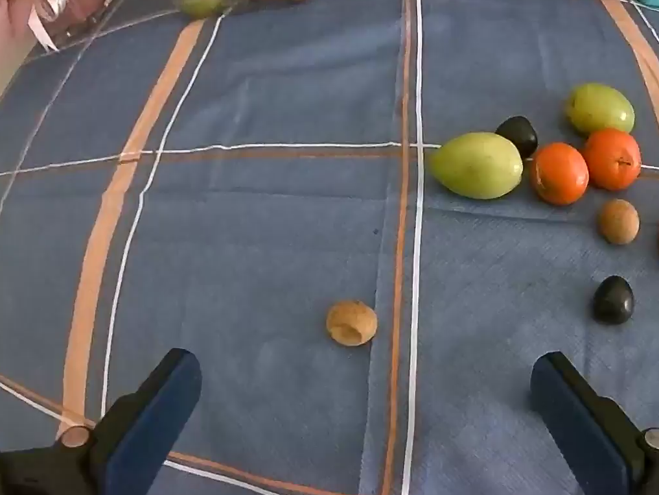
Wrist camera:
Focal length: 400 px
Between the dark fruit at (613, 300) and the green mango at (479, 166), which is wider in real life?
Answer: green mango
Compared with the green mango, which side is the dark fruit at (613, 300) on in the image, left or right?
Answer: right
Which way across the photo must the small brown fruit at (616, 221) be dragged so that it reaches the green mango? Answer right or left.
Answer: left
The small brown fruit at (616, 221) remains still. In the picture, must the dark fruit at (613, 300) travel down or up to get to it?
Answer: up
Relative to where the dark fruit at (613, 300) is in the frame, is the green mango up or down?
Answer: up
